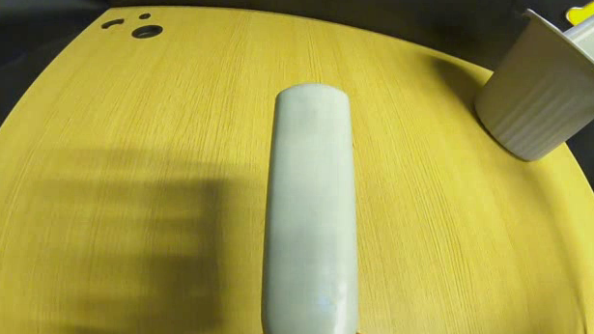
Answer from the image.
- more remote of the spot at pixel (112,296) and the spot at pixel (67,104): The spot at pixel (67,104).
- more remote of the spot at pixel (524,152) and the spot at pixel (404,67): The spot at pixel (404,67).
- more remote of the spot at pixel (323,124) and the spot at pixel (283,52): The spot at pixel (283,52).
- the spot at pixel (472,25) range from camera: 504 millimeters.
